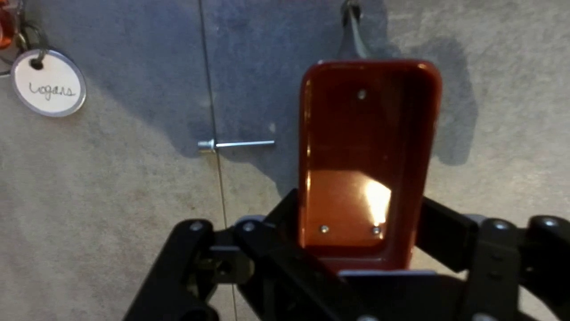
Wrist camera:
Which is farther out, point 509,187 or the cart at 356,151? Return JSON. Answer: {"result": "point 509,187"}
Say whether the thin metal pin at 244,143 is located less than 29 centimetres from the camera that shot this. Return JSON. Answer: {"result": true}
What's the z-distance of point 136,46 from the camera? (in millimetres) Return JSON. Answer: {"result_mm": 154}
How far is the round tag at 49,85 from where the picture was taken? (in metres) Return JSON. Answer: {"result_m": 0.158}
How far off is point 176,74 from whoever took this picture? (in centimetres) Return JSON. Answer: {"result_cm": 15.8}
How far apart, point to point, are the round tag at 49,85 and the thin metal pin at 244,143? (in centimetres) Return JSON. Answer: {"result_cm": 9.8}
